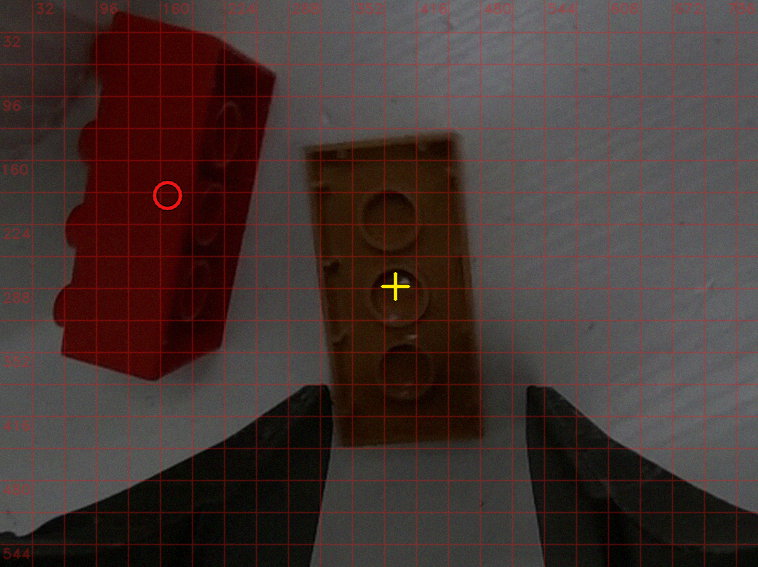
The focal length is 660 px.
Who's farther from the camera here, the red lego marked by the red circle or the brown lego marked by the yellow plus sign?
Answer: the brown lego
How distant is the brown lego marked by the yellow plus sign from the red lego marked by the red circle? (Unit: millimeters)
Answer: approx. 49 millimeters
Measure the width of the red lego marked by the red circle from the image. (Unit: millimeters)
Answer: approx. 35 millimeters
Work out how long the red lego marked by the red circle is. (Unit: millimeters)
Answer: approx. 64 millimeters
